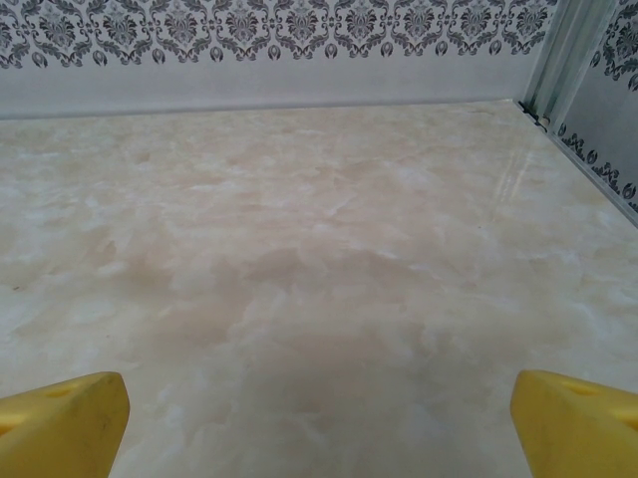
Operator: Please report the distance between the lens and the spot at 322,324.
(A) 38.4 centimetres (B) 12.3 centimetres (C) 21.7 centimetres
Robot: (C) 21.7 centimetres
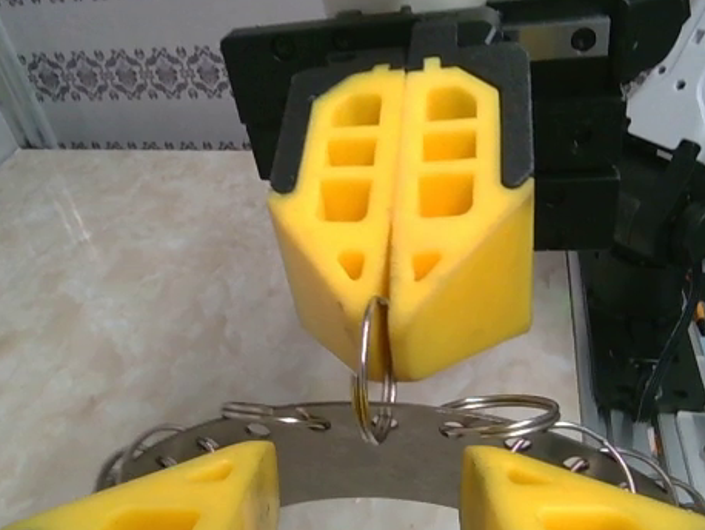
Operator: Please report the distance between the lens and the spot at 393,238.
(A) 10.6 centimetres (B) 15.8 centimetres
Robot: (A) 10.6 centimetres
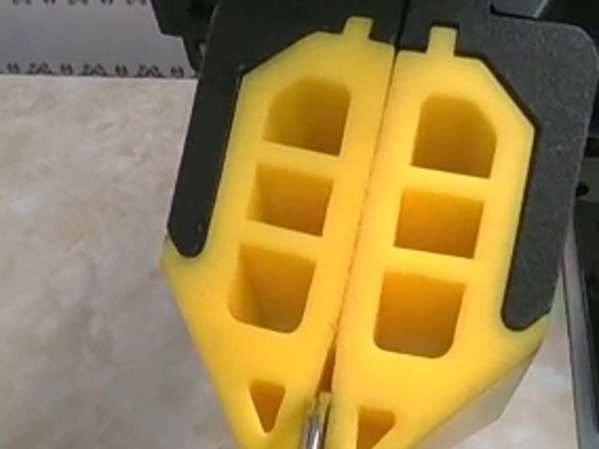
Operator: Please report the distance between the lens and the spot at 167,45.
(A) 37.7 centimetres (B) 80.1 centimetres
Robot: (B) 80.1 centimetres
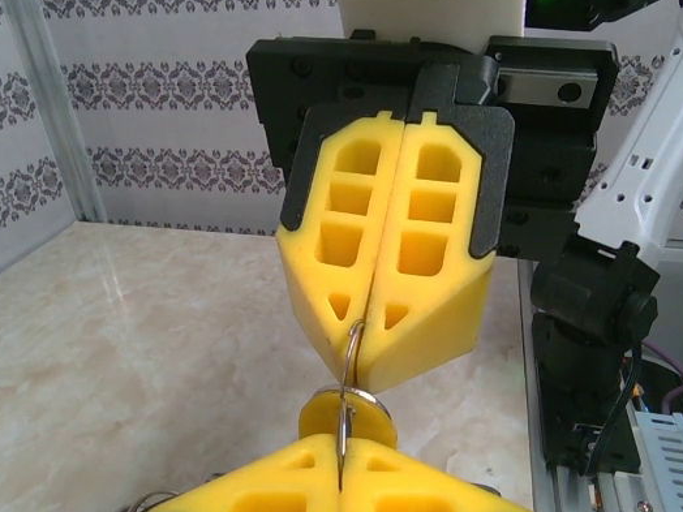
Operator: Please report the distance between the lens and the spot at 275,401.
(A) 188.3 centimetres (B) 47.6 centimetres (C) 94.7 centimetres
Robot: (B) 47.6 centimetres
